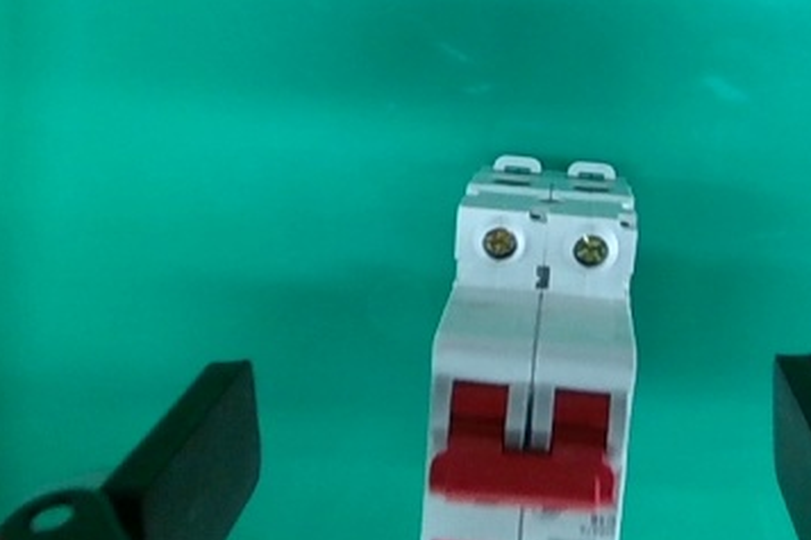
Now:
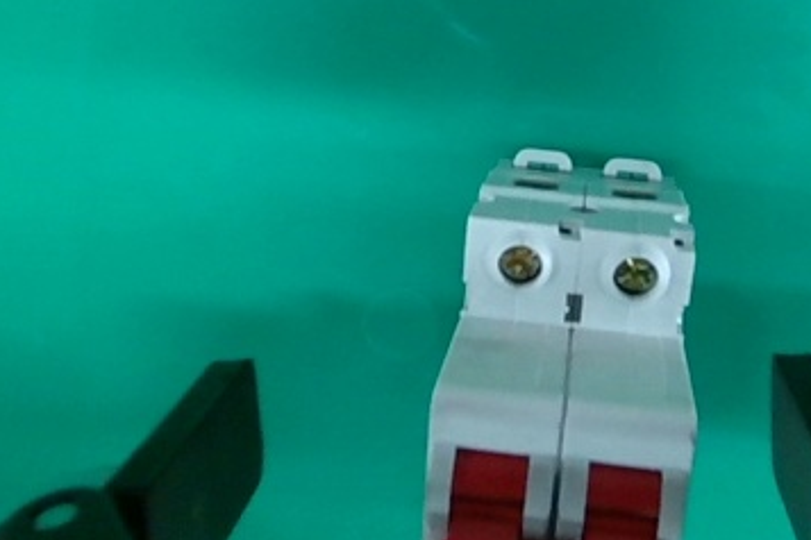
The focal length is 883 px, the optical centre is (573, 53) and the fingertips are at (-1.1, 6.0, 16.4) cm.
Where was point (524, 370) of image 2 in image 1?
[504, 322]
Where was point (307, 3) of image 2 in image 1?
[321, 36]
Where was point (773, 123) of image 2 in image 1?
[705, 130]
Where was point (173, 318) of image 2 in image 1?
[212, 299]
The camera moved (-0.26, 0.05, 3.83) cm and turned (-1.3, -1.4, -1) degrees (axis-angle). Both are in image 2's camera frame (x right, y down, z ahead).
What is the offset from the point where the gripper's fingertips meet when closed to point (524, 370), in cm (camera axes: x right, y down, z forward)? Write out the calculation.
Same point in image 1: (504, 322)
Lens distortion: small
Corrected for the turn = (504, 322) rotated by (1.3, 1.4, 1) degrees = (522, 299)
Disparity in y = 299 - 370 = -71 px
Pixels from centre = 299 - 53 = 246 px
Depth = (focal length · move down - pixels from centre · move ahead) / disparity = (883 · 0.05 - 246 · 3.83) / (-71) = (44.15 - 942.18) / (-71) = -898.03 / (-71) = 12.6 cm
Right of the camera = (x - centre x) · depth / focal length = (524 - 573) · 12.6 / 883 = -0.7 cm
Down from the camera = (y - centre y) · depth / focal length = (370 - 53) · 12.6 / 883 = 4.5 cm
Offset = (right, down, depth) - fingertips = (-0.7, 4.5, 12.6) - (-1.1, 6.0, 16.4) = (0.4, -1.5, -3.8) cm
Between the fingers? no
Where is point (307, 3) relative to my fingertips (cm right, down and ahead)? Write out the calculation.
Same point in image 1: (321, 36)
Lens distortion: small
Corrected for the turn = (321, 36) rotated by (1.3, 1.4, 1) degrees = (345, 12)
Disparity in x = 345 - 307 = 38 px
Pixels from centre = 345 - 573 = -228 px
Depth = (focal length · move right - pixels from centre · move ahead) / disparity = (883 · (-0.26) - (-228) · 3.83) / 38 = (-229.58 - (-873.24)) / 38 = 643.66 / 38 = 16.9 cm
Right of the camera = (x - centre x) · depth / focal length = (307 - 573) · 16.9 / 883 = -5.1 cm
Down from the camera = (y - centre y) · depth / focal length = (3 - 53) · 16.9 / 883 = -1.0 cm
Offset = (right, down, depth) - fingertips = (-5.1, -1.0, 16.9) - (-1.1, 6.0, 16.4) = (-4.0, -7.0, 0.5) cm
Between the fingers? no
